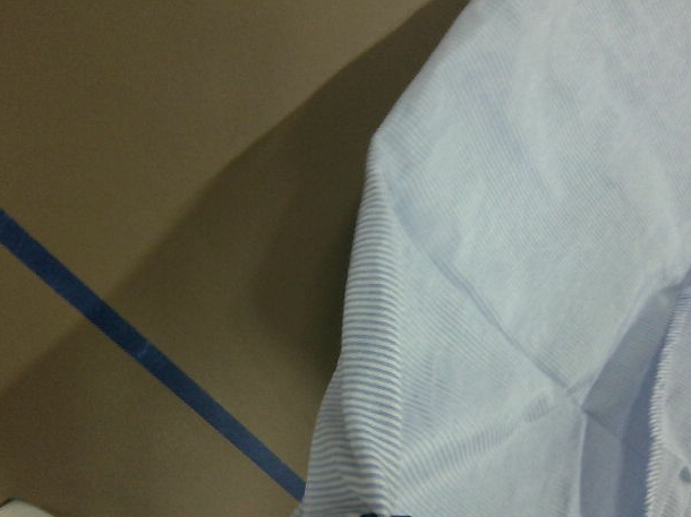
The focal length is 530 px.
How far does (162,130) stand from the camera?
210 millimetres

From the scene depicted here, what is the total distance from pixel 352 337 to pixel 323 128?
10.3cm

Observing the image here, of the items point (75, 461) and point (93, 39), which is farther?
point (75, 461)

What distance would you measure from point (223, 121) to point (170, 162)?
0.03m

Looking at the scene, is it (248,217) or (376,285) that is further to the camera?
(248,217)

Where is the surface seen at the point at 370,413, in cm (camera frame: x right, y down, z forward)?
(0.8, 4.7, 15.7)

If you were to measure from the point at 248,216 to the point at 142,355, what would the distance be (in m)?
0.07

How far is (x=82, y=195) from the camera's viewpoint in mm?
204

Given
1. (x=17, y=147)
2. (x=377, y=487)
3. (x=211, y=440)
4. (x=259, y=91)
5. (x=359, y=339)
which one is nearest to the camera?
(x=377, y=487)

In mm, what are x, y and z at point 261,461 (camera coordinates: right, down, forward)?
(-41, 97, 252)

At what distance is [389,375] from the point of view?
16.5 centimetres

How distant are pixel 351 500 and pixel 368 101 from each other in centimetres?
16.6

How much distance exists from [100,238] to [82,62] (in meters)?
0.07

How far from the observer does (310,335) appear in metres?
0.25

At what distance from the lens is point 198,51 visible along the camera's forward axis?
20.9 centimetres

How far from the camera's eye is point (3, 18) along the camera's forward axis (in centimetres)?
18.3

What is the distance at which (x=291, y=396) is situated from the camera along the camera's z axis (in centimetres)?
25.3

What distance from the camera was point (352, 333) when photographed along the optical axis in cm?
17.5

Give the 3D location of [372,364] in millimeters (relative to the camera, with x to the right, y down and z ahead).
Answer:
(8, 34, 166)

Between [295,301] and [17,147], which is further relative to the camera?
[295,301]

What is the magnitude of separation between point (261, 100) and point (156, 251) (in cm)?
7.7

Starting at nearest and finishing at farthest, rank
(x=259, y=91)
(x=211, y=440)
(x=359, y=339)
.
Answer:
(x=359, y=339) → (x=259, y=91) → (x=211, y=440)

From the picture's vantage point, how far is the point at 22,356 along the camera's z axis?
0.678 ft
